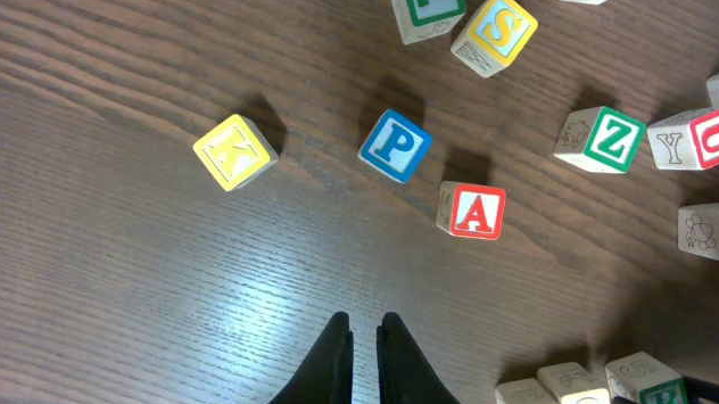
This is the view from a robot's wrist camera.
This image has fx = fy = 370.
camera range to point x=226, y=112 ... 22.0 cm.
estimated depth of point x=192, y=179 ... 22.3 cm.
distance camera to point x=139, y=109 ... 21.7 cm.
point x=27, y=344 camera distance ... 22.8 cm.
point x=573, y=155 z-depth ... 21.4 cm.
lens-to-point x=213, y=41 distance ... 21.5 cm.
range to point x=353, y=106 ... 22.4 cm.
